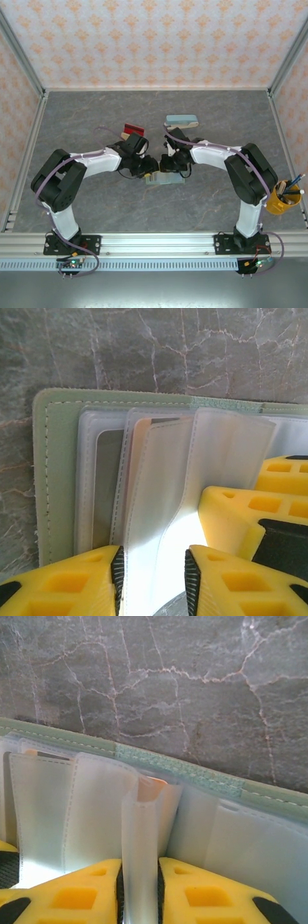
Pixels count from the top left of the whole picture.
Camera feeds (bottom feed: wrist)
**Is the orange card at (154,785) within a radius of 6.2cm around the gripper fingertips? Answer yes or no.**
yes

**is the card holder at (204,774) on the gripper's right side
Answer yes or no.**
yes

